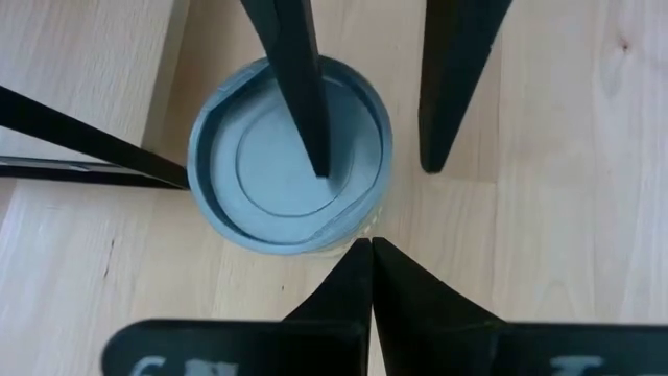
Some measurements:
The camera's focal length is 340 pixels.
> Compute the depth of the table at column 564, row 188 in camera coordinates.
about 0.177 m
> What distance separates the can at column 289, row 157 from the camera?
about 0.124 m
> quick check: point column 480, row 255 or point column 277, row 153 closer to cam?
point column 277, row 153
